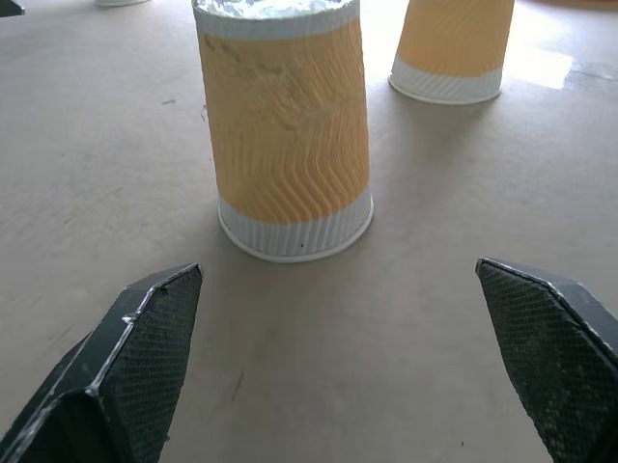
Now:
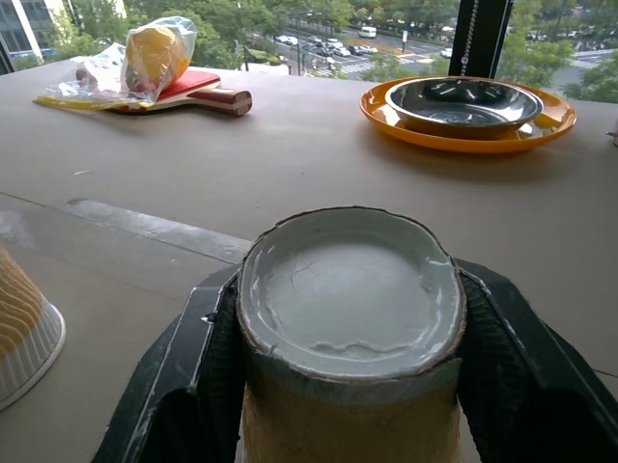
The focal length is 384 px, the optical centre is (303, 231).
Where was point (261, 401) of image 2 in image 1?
on the gripper
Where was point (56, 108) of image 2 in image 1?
out of view
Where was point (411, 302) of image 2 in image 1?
out of view
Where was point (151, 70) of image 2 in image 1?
out of view
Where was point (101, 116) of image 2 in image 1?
out of view
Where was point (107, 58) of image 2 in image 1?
out of view
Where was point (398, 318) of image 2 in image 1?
out of view
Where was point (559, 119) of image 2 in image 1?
out of view
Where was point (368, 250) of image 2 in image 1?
out of view
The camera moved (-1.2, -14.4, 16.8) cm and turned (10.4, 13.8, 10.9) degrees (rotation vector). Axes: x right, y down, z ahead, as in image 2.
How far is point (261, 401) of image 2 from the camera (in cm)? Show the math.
Match in image 1: it moves with the camera, so can't triangulate
Depth by eye ≈ 7.8 cm
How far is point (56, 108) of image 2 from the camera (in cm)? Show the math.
Match in image 1: out of view, so can't triangulate
Depth by eye ≈ 54.6 cm
